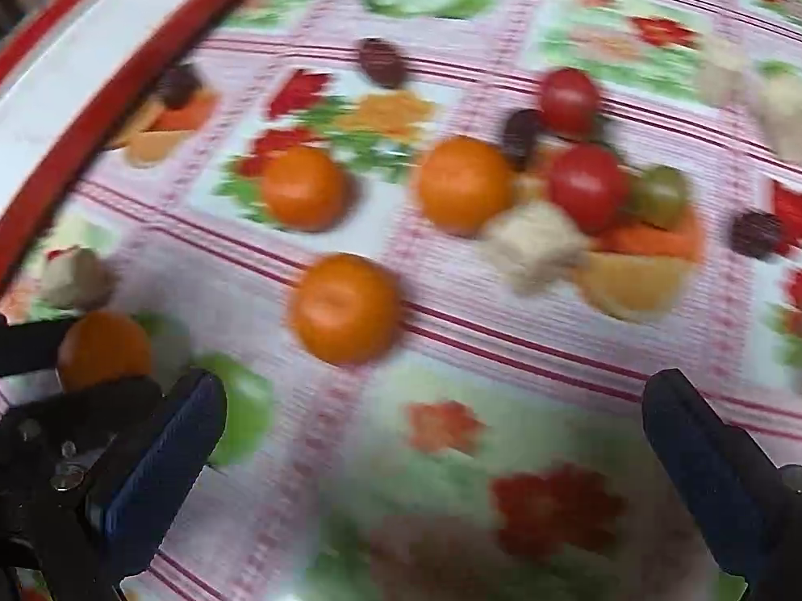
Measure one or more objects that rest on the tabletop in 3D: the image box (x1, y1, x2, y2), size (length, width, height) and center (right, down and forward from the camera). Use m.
beige food chunk: [480, 200, 587, 294], [0.029, 0.021, 0.028], [0.043, -0.015, 0.160] m
green cherry tomato: [633, 165, 691, 230], [0.021, 0.018, 0.020], [0.096, -0.034, 0.163] m

